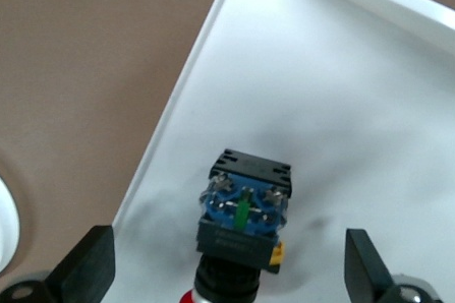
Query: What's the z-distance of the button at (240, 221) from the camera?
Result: ~16.5cm.
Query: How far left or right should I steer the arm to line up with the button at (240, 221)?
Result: 0.3cm to the right.
